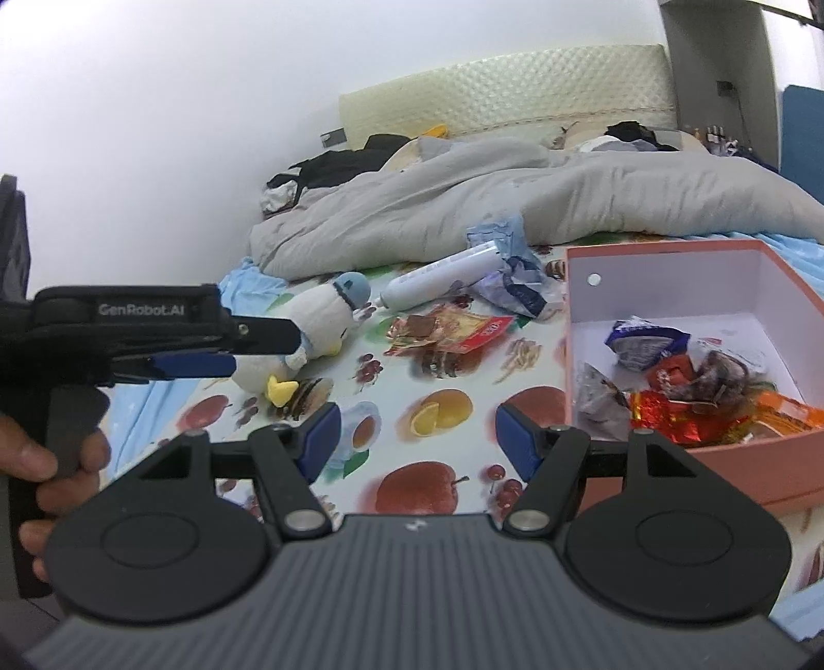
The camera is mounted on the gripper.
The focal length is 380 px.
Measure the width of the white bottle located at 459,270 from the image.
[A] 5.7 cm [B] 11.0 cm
A

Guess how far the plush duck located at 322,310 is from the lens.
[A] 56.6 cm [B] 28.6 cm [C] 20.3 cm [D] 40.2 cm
A

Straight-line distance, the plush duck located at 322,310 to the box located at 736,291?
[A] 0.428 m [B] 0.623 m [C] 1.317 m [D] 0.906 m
B

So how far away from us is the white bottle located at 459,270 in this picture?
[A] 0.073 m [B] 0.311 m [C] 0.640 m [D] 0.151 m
C

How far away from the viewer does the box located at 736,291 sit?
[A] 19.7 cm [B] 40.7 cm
B

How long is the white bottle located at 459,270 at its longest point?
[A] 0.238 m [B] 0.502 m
A

